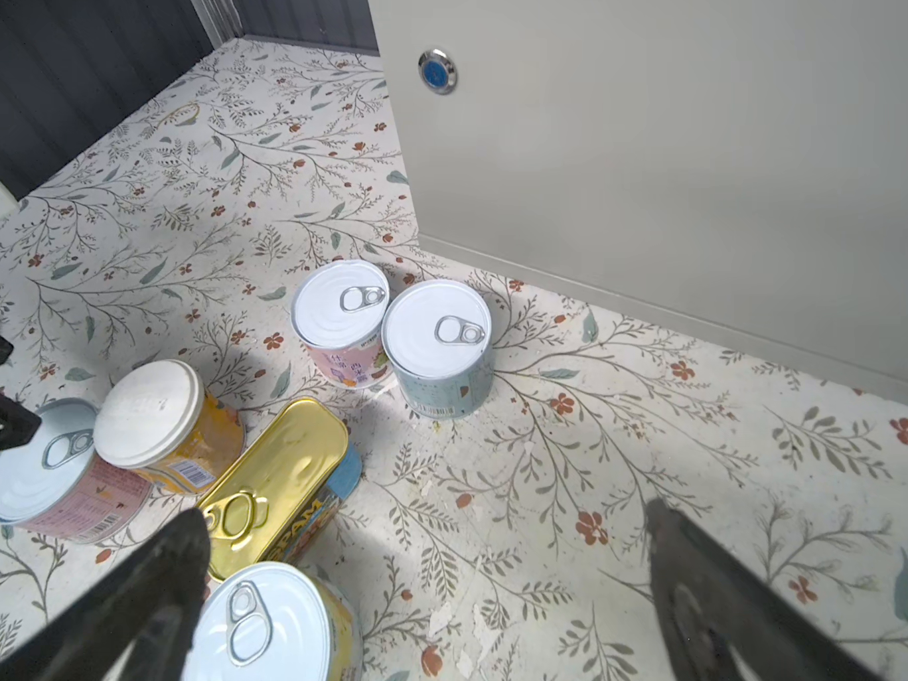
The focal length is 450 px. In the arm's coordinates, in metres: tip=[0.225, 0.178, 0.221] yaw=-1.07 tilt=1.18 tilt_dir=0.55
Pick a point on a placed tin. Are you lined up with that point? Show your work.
Placed tin: pixel (435, 326)
Going straight down, the gripper lands at: (476, 630)
Error right in the image ≈ -0.013 m
Error up in the image ≈ 0.152 m
Image right, in the arm's axes = (cos(yaw), sin(yaw)) = (cos(-1.07), sin(-1.07)) = (0.480, -0.877)
Image up, in the arm's axes = (-sin(yaw), cos(yaw)) = (0.877, 0.480)
Move = error right × image right + error up × image up = -0.013 × (0.480, -0.877) + 0.152 × (0.877, 0.480) = (0.127, 0.084) m
New position = tip + move = (0.225, 0.178) + (0.127, 0.084) = (0.352, 0.262) m
Distance to move = √(0.127² + 0.084²) = 0.152 m
Lined up (within 0.02 m)? 0.152 ≥ 0.02, so no
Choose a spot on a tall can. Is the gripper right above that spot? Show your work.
Tall can: pixel (342, 296)
Going straight down, the gripper lands at: (476, 630)
Error right in the image ≈ -0.081 m
Error up in the image ≈ 0.185 m
Image right, in the arm's axes = (cos(yaw), sin(yaw)) = (cos(-1.07), sin(-1.07)) = (0.480, -0.877)
Image up, in the arm's axes = (-sin(yaw), cos(yaw)) = (0.877, 0.480)
Move = error right × image right + error up × image up = -0.081 × (0.480, -0.877) + 0.185 × (0.877, 0.480) = (0.123, 0.160) m
New position = tip + move = (0.225, 0.178) + (0.123, 0.160) = (0.348, 0.338) m
Distance to move = √(0.123² + 0.160²) = 0.202 m
Lined up (within 0.02 m)? 0.202 ≥ 0.02, so no
